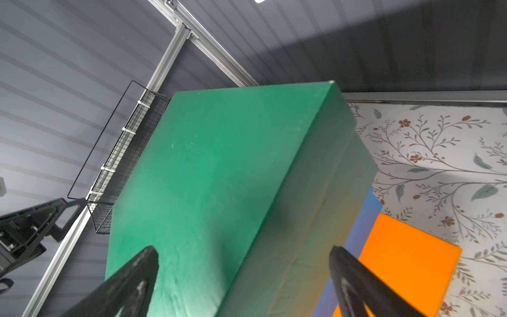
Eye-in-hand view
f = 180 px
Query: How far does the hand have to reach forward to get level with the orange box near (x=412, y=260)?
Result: 7.6 cm.
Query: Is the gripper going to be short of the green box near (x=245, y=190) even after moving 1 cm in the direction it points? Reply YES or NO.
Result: YES.
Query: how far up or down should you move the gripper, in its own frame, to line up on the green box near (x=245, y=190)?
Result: 2.2 cm up.
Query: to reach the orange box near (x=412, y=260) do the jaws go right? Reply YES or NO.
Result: YES.
